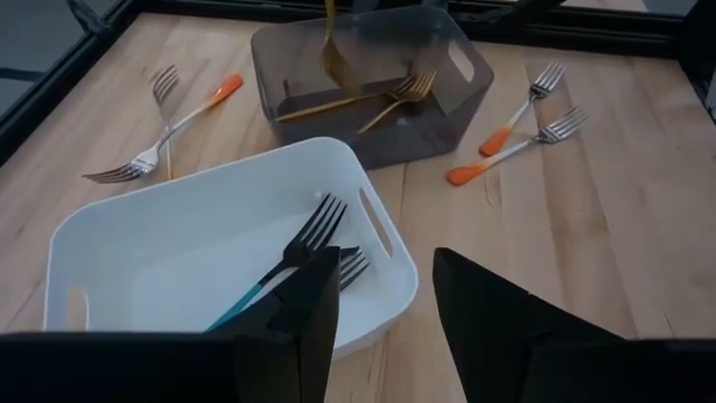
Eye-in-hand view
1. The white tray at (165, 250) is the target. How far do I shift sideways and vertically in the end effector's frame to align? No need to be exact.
16cm to the left, 7cm down
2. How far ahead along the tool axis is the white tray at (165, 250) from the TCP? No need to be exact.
about 16cm
